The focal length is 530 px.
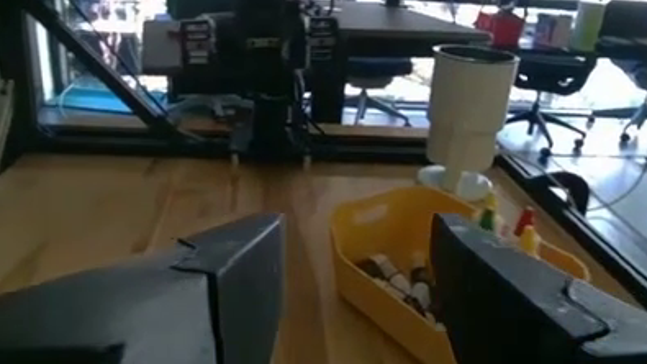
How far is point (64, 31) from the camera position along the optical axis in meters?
0.697

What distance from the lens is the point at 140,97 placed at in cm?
74.9

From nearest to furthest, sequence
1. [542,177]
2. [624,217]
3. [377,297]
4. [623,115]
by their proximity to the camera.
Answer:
[377,297]
[542,177]
[624,217]
[623,115]

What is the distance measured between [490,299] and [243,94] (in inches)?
28.60

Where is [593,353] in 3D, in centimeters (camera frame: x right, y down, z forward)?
(2.8, 1.8, 5.8)

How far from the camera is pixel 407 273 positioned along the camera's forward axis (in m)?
0.539

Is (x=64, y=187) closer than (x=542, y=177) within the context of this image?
Yes

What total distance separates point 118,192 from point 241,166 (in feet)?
0.581

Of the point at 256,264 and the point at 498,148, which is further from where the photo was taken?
the point at 498,148

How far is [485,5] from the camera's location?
3519 mm

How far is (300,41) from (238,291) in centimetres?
55.9

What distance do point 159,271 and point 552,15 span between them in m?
2.689

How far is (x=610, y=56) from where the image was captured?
2416 mm

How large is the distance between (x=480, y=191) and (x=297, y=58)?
0.311 metres

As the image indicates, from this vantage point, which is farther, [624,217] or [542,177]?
[624,217]

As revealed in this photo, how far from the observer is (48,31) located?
0.703m

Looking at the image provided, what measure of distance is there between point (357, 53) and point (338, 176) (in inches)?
19.95

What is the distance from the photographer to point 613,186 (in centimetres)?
297.8

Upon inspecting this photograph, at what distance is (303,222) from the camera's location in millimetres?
635

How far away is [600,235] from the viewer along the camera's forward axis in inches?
24.76

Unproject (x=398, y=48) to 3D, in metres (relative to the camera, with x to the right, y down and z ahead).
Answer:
(0.169, -0.302, 1.180)

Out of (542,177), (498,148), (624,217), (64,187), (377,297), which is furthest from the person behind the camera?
(624,217)

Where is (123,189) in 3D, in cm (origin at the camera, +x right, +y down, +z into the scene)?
(-25.6, 0.9, 67.6)
